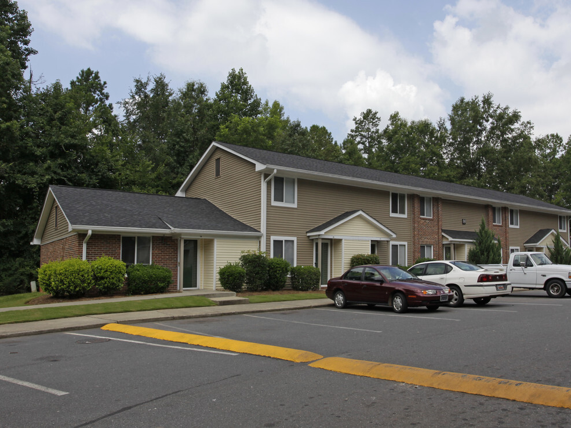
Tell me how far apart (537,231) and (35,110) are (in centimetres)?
3619

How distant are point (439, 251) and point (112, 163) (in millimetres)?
21434

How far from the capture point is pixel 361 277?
52.7ft

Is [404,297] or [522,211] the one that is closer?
[404,297]

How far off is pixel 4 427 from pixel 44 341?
236 inches

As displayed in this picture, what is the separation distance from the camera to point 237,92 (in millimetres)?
47976

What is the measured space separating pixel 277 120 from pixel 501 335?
124 ft

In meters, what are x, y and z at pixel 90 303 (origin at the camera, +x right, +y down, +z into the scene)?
(-6.24, 2.86, 16.14)

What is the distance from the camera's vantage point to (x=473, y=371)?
6737mm

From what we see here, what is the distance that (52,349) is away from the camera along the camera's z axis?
31.2 ft

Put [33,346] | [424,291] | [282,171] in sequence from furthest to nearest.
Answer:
[282,171], [424,291], [33,346]

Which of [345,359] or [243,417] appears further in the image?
[345,359]

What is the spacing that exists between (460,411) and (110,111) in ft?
162

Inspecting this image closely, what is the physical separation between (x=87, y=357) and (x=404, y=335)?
6.04 meters

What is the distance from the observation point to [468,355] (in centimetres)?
784

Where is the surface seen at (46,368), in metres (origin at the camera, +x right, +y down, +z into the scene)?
(-3.66, 2.38, 7.74)

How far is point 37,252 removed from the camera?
29636 millimetres

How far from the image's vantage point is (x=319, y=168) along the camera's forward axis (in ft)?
81.0

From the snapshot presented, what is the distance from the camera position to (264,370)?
7.24m

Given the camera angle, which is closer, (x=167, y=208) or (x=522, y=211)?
(x=167, y=208)

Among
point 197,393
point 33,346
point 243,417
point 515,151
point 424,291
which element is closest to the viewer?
point 243,417

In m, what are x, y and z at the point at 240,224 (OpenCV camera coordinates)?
(-2.04, 0.48, 22.89)

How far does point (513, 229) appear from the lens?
35431 millimetres
